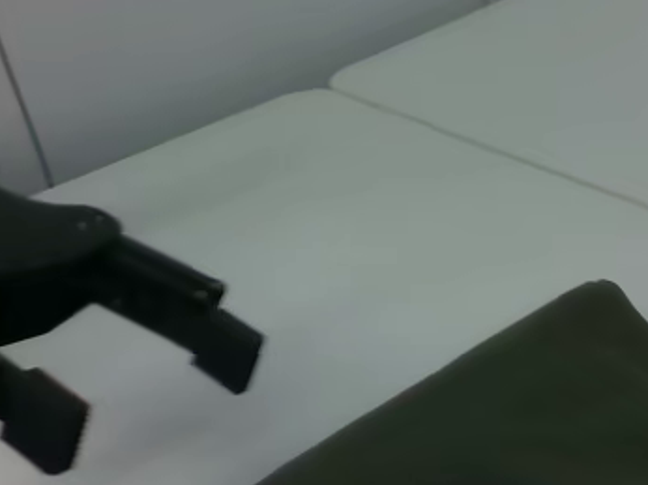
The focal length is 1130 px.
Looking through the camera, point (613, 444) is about 0.43 m away.
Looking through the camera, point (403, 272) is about 0.57 m away.
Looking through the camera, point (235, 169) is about 0.75 m away.
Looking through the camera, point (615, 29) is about 0.82 m away.
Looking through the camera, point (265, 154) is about 0.76 m away.
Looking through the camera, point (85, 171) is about 0.84 m away.
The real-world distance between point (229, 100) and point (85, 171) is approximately 0.12 m.
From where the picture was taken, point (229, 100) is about 0.88 m away.
